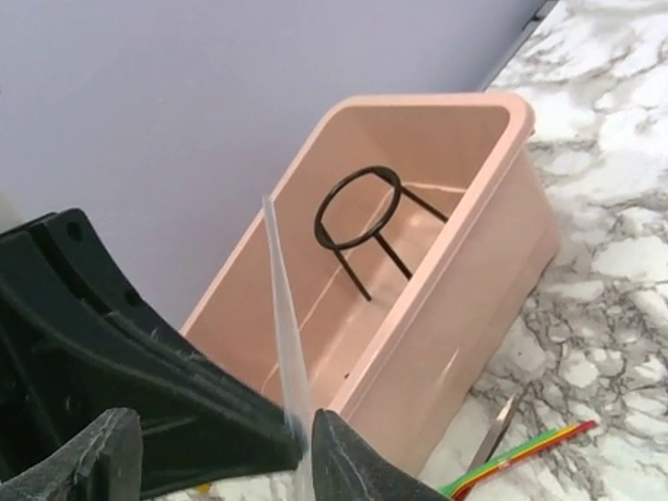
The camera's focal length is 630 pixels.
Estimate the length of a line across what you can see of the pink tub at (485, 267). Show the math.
True size ≈ 23.4 cm
Edge pixels: (283, 173), (516, 317)
Size in the image = √((516 - 283)² + (317 - 173)²) = 274 px
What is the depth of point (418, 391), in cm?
45.1
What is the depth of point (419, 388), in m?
0.450
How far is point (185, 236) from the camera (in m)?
0.655
